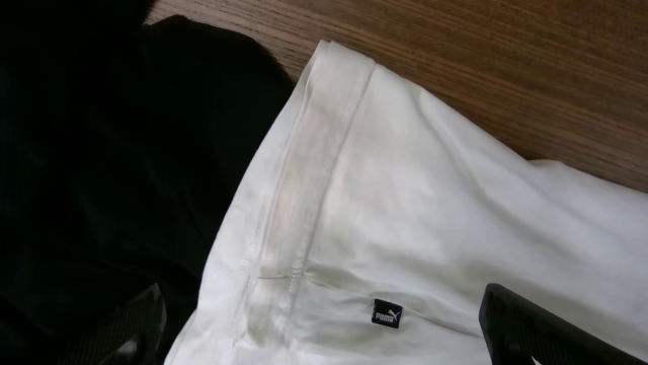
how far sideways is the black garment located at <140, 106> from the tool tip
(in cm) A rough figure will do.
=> Roughly 9 cm to the left for the black garment located at <140, 106>.
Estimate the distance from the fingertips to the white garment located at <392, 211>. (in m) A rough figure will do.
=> Estimated at 0.10 m.
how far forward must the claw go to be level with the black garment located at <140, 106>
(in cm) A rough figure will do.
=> Approx. 9 cm.
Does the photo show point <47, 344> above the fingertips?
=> No.
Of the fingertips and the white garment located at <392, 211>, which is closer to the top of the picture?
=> The white garment located at <392, 211> is nearer the top of the picture than the fingertips.
